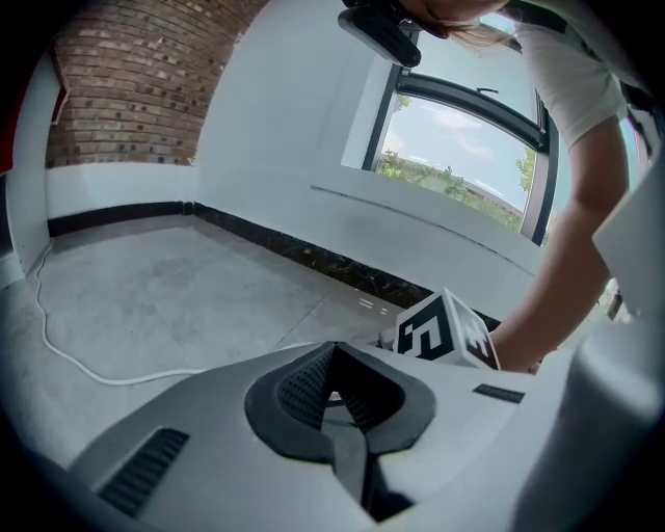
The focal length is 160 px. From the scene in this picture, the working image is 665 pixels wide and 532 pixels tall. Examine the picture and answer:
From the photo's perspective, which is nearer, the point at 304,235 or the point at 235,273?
the point at 235,273

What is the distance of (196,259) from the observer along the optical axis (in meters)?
0.42

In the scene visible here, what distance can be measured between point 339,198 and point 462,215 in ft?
1.29

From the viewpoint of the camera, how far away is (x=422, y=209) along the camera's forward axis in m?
0.42

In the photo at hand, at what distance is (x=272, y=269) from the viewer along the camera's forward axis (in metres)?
0.51

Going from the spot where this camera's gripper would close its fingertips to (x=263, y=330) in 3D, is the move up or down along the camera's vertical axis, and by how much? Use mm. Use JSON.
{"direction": "down", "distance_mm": 76}

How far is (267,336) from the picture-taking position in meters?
0.28

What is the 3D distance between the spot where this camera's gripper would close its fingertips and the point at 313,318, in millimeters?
272

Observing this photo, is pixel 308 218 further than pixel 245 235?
No

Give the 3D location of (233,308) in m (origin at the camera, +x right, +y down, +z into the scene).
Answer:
(-0.228, 0.093, 0.309)

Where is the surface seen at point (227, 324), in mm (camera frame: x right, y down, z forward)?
(-214, 116, 265)

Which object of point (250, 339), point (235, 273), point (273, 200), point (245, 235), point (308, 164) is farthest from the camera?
point (245, 235)

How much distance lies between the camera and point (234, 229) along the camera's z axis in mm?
693

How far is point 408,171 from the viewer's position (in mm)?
672

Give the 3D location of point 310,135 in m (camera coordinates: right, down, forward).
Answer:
(-0.092, -0.468, 0.466)

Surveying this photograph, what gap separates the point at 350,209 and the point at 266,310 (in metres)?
0.39

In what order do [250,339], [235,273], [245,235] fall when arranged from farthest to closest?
[245,235]
[235,273]
[250,339]

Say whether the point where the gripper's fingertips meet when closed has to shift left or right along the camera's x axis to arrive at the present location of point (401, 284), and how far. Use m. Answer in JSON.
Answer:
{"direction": "right", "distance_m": 0.212}

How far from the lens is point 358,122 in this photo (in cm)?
43.7

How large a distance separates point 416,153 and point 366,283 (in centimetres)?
68.9

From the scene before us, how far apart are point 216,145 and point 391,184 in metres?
0.94

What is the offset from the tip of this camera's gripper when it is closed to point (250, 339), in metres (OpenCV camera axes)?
(-0.166, 0.083, 0.148)

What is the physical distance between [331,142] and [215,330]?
2.019ft

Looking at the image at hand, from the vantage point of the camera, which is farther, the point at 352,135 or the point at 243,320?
the point at 352,135

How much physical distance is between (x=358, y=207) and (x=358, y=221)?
0.154ft

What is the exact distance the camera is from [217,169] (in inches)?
25.61

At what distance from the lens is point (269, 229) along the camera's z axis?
62.4cm
